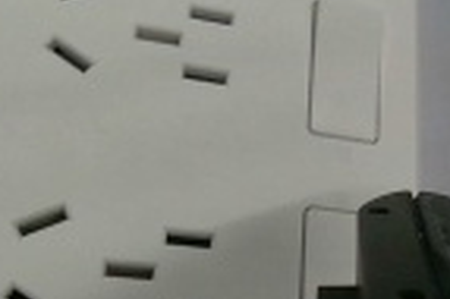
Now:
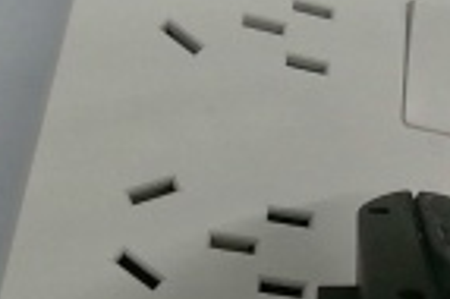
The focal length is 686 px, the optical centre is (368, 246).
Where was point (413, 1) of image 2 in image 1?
[319, 1]
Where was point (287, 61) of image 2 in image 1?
[185, 73]
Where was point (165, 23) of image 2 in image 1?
[51, 40]
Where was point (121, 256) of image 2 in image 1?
[10, 291]
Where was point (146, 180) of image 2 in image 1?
[35, 209]
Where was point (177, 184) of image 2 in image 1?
[69, 211]
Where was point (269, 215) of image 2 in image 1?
[167, 238]
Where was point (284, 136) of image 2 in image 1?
[183, 154]
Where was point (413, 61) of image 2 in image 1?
[320, 64]
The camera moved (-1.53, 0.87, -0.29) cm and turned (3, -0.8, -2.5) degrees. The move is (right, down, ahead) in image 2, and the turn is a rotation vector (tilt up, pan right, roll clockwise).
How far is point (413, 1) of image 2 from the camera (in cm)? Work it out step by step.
Match in image 1: (319, 1)
Lens distortion: small
With the camera's turn undone = (319, 1) rotated by (-3, 0.8, 2.5) degrees = (339, 39)
Parallax in x = 339 - 413 = -74 px
Pixels from centre = 339 - 368 = -29 px
Depth = (focal length · move right - pixels from centre · move ahead) / parallax = (686 · (-1.53) - (-29) · (-0.29)) / (-74) = (-1049.58 - 8.41) / (-74) = -1057.99 / (-74) = 14.3 cm
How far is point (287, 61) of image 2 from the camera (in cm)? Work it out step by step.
Match in image 1: (185, 73)
Lens distortion: small
With the camera's turn undone = (185, 73) rotated by (-3, 0.8, 2.5) degrees = (204, 104)
Parallax in x = 204 - 287 = -83 px
Pixels from centre = 204 - 368 = -164 px
Depth = (focal length · move right - pixels from centre · move ahead) / parallax = (686 · (-1.53) - (-164) · (-0.29)) / (-83) = (-1049.58 - 47.56) / (-83) = -1097.14 / (-83) = 13.2 cm
